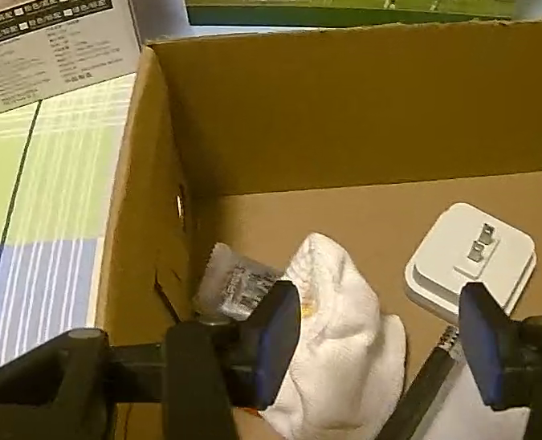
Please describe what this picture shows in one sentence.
The picture shows a dark gripper reaching into an open cardboard box that holds a white cloth item, a small clear packet, a white charger with a two-pronged plug and a dark stick-like object.
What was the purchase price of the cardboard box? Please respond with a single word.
Unknown
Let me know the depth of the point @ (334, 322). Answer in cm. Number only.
25.9
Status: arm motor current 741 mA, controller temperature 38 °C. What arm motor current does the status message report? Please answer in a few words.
741 mA
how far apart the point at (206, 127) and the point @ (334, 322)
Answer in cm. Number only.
13.5
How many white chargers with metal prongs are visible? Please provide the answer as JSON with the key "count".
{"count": 1}
